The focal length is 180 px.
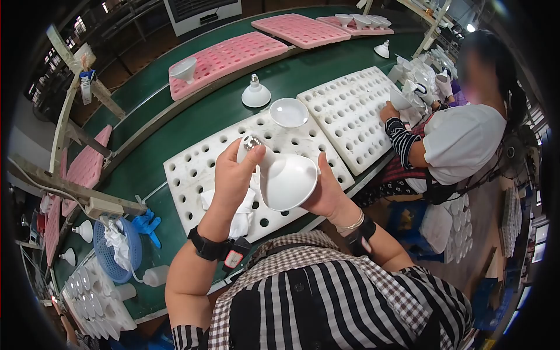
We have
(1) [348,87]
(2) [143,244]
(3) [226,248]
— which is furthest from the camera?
(1) [348,87]

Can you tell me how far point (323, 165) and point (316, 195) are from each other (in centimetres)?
6.5

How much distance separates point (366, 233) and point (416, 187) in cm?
42.7

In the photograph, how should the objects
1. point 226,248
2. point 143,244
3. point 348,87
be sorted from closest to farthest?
point 226,248, point 143,244, point 348,87

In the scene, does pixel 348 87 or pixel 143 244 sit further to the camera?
pixel 348 87

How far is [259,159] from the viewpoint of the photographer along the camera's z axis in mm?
258

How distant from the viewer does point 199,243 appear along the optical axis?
0.252 m

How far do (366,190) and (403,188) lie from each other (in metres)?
0.308

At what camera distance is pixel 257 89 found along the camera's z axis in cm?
61.2

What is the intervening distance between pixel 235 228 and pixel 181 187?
9.11 inches

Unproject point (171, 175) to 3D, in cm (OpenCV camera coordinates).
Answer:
(-36.8, 0.5, 52.7)

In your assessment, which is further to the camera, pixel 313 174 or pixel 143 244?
pixel 143 244

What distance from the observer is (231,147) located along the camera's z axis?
0.877 feet

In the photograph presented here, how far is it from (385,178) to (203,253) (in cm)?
72.1

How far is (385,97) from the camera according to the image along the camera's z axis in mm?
668

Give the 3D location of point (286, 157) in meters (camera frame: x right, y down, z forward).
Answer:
(0.011, -0.028, 0.296)

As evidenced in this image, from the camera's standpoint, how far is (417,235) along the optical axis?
2.723 ft

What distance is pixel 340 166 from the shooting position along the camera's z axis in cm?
55.8

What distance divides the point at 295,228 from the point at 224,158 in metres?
0.355

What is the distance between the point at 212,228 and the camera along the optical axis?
0.825 ft

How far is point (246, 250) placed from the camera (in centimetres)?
27.7

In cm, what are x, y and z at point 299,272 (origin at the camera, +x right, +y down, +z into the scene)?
(2.6, 13.4, 21.6)
